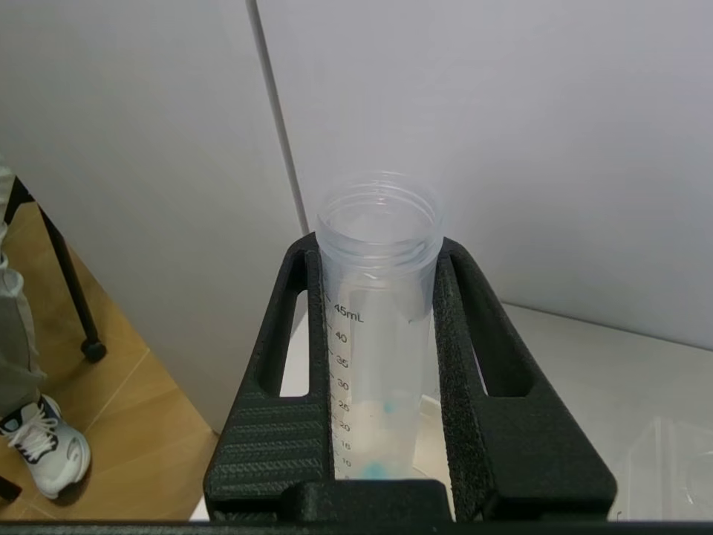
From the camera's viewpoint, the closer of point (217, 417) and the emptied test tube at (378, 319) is the emptied test tube at (378, 319).
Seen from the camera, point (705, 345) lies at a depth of 0.29 m.
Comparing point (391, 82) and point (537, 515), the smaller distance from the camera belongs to point (537, 515).
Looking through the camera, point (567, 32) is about 0.20 m away.
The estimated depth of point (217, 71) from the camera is 0.29 m.
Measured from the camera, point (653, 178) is 0.23 m away.
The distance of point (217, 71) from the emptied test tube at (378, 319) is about 0.23 m.
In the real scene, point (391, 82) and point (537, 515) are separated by 0.22 m, point to point.
